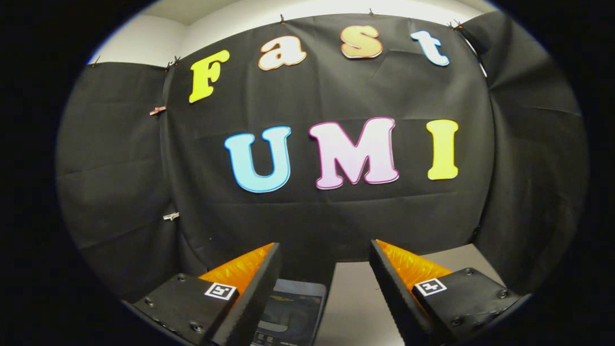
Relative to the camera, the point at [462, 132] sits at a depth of 62.8 cm.
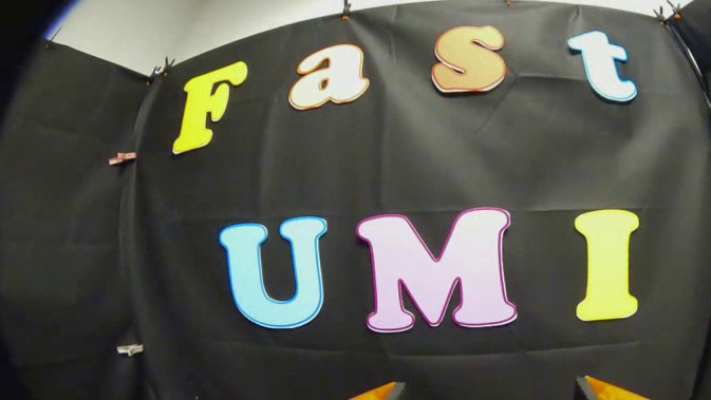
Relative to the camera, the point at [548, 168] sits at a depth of 75.3 cm.
